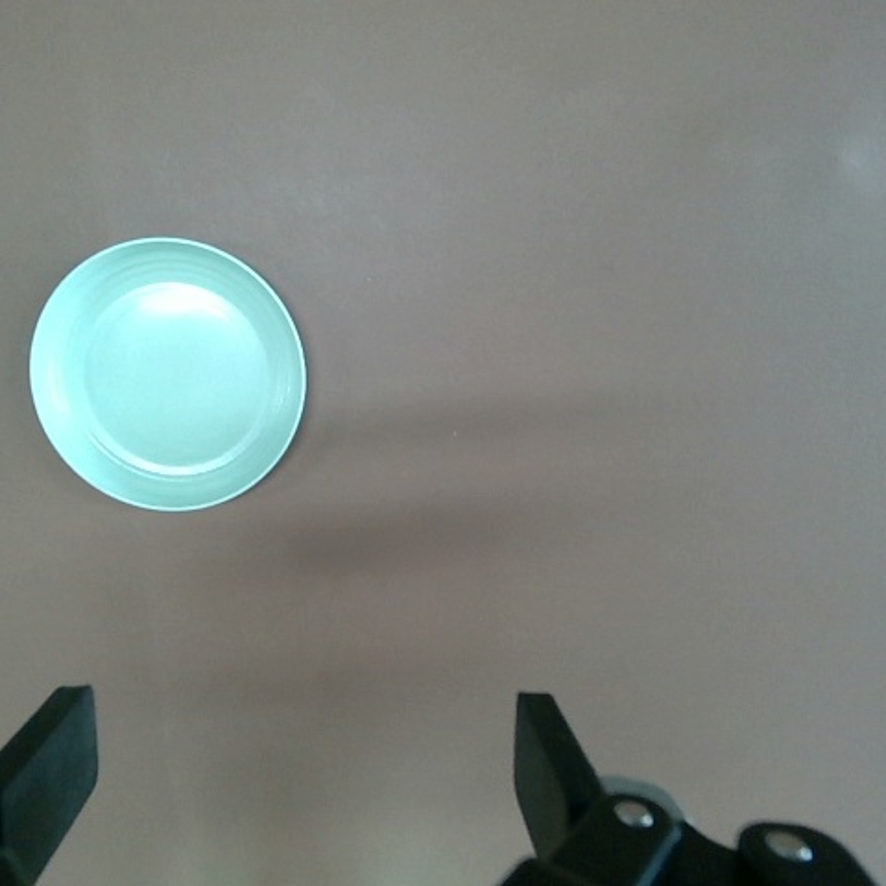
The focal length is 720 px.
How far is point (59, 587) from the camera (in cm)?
57.2
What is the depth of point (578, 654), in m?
0.590
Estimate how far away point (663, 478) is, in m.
0.563
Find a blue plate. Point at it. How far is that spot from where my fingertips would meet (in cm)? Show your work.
Where the fingertips would meet: at (312, 705), depth ≈ 16.4 cm
Blue plate: at (167, 359), depth ≈ 53.4 cm
Ahead = object depth - fingertip depth = 53.4 - 16.4 = 37.0 cm
Right of the fingertips ≈ -13.3 cm
Down from the fingertips ≈ -12.5 cm
Straight-line distance = √(ahead² + right² + down²) = √(37.0² + (-13.3)² + (-12.5)²) = 41.3 cm
